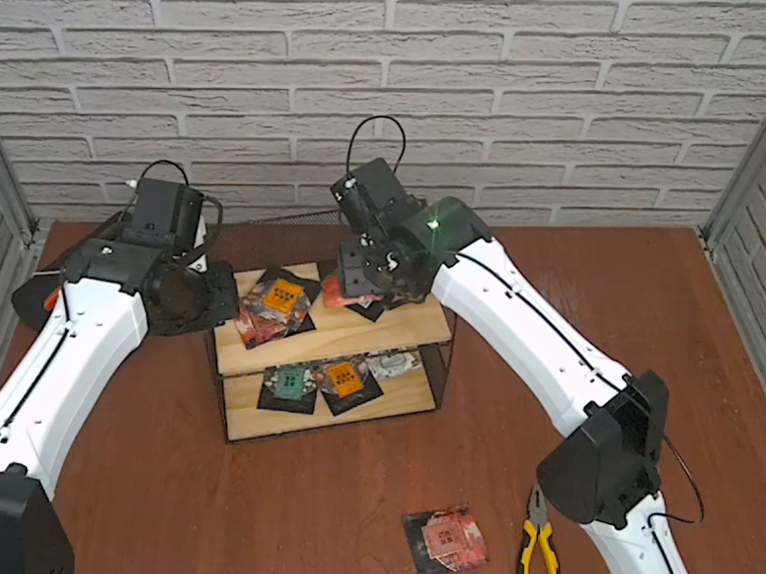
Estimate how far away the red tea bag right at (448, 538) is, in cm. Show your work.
Edge pixels: (413, 548), (483, 528)
Physical size ≈ 9.1 cm
Size in the image = √((483 - 413)² + (548 - 528)²) = 73 px
Focal length ≈ 730 px
Distance from the camera = focal length · physical size / size in the image = 730 · 9.1 / 73 = 91.0 cm
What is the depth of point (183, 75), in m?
1.05
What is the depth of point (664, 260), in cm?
120.4
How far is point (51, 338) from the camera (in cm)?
53.7
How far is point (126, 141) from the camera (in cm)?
114.2
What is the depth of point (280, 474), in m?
0.95
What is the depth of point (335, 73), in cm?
104.7
